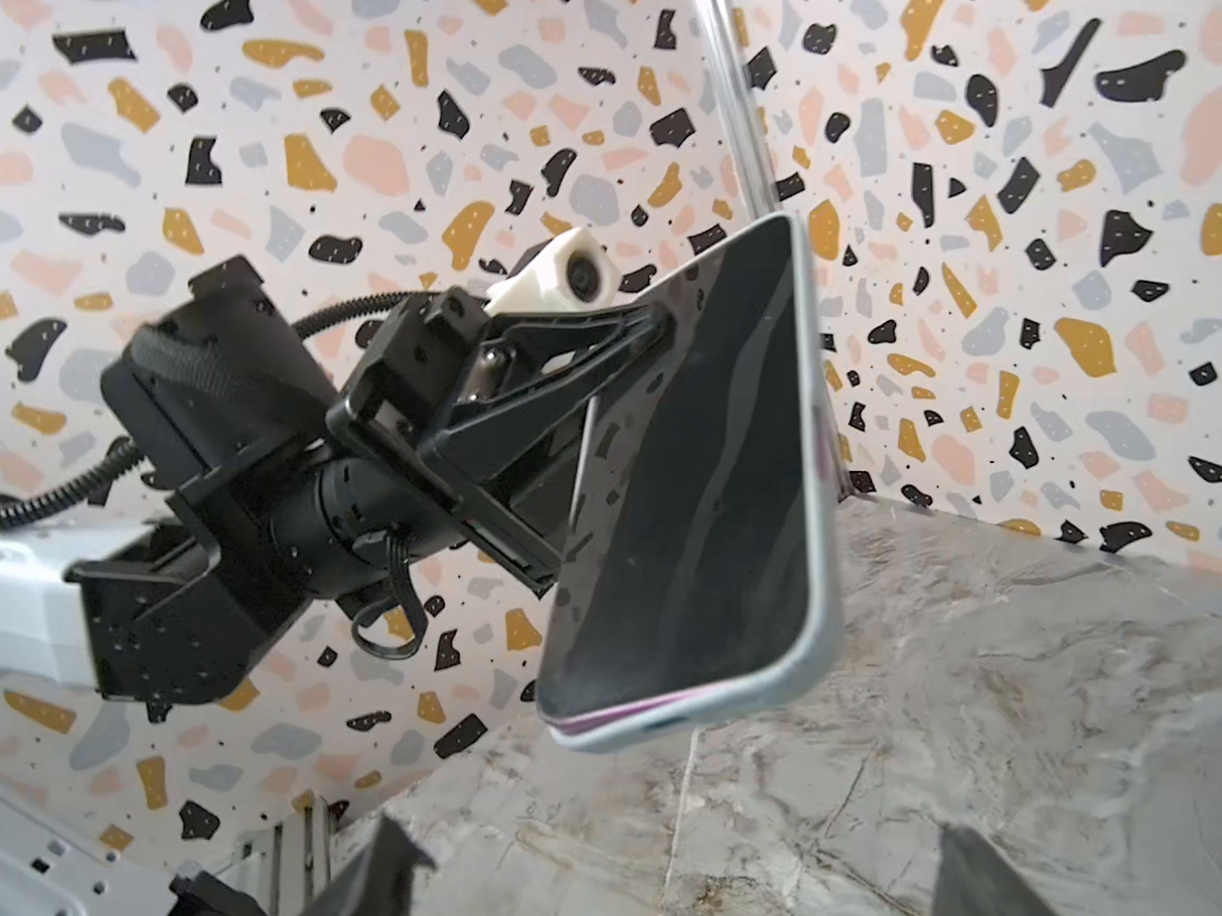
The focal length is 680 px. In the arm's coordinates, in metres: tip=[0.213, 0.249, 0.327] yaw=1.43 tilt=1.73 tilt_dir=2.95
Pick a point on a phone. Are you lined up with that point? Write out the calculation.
Phone: pixel (699, 608)
Spot straight below the gripper: below the picture
Gap right in the picture ≈ 0.009 m
Gap up in the picture ≈ 0.048 m
Picture right, in the arm's axes = (cos(yaw), sin(yaw)) = (cos(1.43), sin(1.43)) = (0.140, 0.990)
Picture up, in the arm's axes = (-sin(yaw), cos(yaw)) = (-0.990, 0.140)
Move = gap right × picture right + gap up × picture up = 0.009 × (0.140, 0.990) + 0.048 × (-0.990, 0.140) = (-0.046, 0.016) m
New position = tip + move = (0.213, 0.249) + (-0.046, 0.016) = (0.167, 0.265) m
Length of the move = √((-0.046)² + 0.016²) = 0.049 m
Lined up (within 0.02 m)? 0.049 ≥ 0.02, so no
